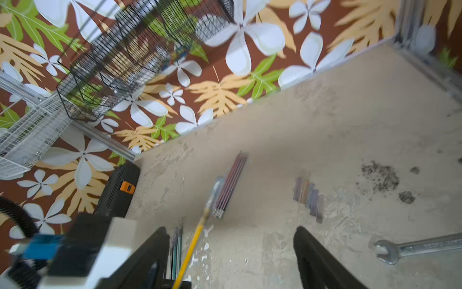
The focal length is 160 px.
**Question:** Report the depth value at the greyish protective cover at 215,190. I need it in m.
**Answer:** 0.476

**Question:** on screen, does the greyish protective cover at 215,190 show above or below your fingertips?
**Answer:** above

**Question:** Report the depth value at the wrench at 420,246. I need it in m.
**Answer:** 0.229

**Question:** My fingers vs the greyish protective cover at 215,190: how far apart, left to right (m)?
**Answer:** left by 0.044

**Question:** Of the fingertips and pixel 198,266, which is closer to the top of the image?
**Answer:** the fingertips

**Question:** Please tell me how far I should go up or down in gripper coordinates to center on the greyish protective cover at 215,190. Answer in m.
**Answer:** down by 0.239

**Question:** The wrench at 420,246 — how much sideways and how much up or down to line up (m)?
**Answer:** right by 0.268, then down by 0.135

